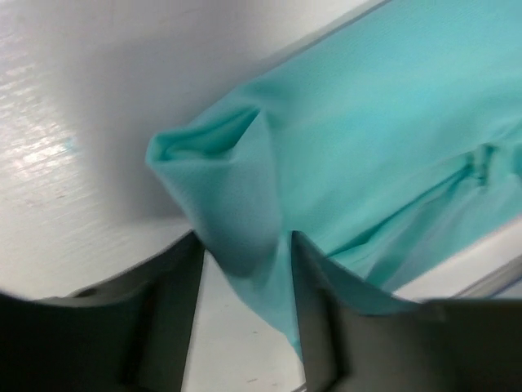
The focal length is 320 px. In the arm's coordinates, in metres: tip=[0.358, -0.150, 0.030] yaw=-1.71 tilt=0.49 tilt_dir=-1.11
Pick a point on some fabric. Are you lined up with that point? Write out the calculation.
Fabric: at (376, 146)
Where the gripper would land: (247, 236)
Gap right in the image ≈ 0.081 m
Gap up in the image ≈ 0.023 m
Image right, in the arm's axes = (cos(yaw), sin(yaw)) = (cos(-1.71), sin(-1.71)) = (-0.139, -0.990)
Image up, in the arm's axes = (-sin(yaw), cos(yaw)) = (0.990, -0.139)
Move = gap right × image right + gap up × image up = 0.081 × (-0.139, -0.990) + 0.023 × (0.990, -0.139) = (0.012, -0.083) m
New position = tip + move = (0.358, -0.150) + (0.012, -0.083) = (0.370, -0.233) m
Length of the move = √(0.012² + (-0.083)²) = 0.084 m
Lined up (within 0.02 m)? 0.084 ≥ 0.02, so no
